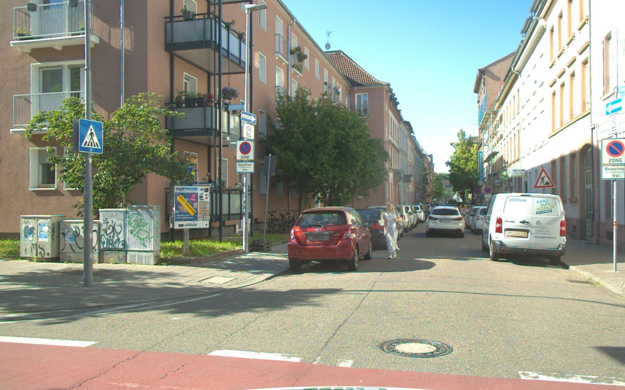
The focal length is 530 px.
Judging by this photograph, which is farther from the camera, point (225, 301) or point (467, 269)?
point (467, 269)

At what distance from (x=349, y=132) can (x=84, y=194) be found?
1375 cm

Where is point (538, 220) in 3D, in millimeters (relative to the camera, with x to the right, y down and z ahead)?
(5901, 733, 14019)

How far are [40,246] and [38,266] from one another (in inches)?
25.8

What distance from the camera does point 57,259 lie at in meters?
13.8

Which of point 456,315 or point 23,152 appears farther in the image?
point 23,152

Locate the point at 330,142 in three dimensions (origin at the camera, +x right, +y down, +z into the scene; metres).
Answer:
(0.60, -2.19, 24.51)

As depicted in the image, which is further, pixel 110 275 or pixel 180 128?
pixel 180 128

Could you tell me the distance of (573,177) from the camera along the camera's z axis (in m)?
24.2

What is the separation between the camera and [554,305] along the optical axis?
819cm

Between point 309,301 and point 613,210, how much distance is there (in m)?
14.7

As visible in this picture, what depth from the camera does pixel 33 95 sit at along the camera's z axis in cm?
1818

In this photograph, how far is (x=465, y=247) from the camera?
63.0 feet

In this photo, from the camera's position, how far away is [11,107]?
18.3 m

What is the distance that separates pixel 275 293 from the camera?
9486mm

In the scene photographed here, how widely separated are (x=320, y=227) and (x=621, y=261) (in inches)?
311

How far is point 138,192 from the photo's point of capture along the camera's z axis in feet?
55.9

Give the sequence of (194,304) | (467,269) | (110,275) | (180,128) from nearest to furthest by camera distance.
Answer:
(194,304) → (110,275) → (467,269) → (180,128)

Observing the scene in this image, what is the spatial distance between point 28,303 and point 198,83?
13.1 m

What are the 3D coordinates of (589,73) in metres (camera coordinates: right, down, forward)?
(10.76, -4.45, 20.79)

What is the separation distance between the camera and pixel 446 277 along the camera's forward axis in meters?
11.1

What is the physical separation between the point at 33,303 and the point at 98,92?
1037cm

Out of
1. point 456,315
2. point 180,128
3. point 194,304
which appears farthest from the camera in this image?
point 180,128
